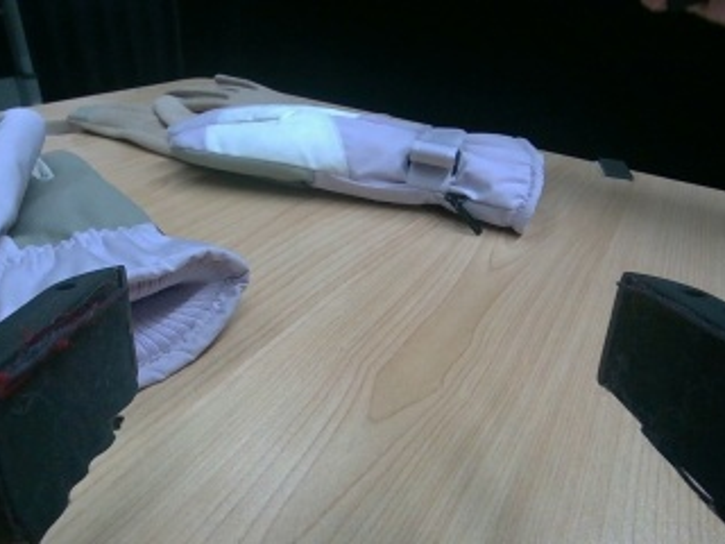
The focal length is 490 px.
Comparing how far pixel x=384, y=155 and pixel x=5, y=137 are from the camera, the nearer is pixel x=5, y=137.
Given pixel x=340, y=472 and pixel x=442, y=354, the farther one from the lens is pixel x=442, y=354.
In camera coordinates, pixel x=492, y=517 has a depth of 144 millimetres.
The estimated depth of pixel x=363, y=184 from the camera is 313 millimetres.
